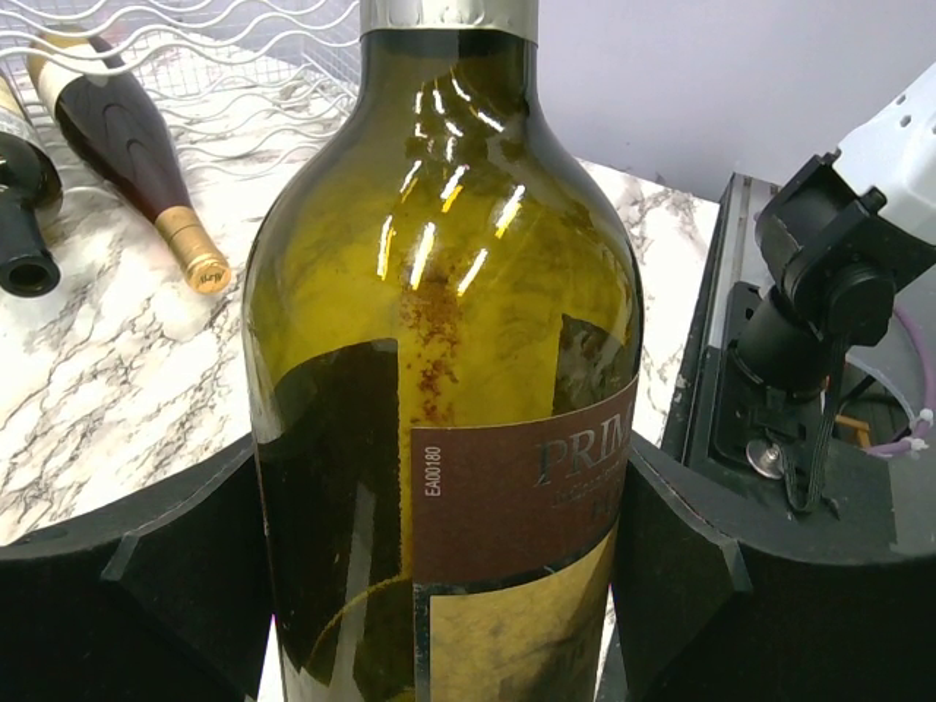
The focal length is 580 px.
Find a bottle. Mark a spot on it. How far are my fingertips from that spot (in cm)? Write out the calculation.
Where the fingertips would meet: pixel (446, 431), depth ≈ 14.9 cm
Bottle: pixel (443, 303), depth ≈ 7.8 cm
Forward = object depth - fingertip depth = 7.8 - 14.9 = -7.1 cm
Right of the fingertips ≈ 0.3 cm
Down from the fingertips ≈ -2.6 cm
Total distance = √(forward² + right² + down²) = √((-7.1)² + 0.3² + (-2.6)²) = 7.6 cm
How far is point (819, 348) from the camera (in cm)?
36.2
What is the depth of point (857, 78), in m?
0.534
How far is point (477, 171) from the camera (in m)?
0.083
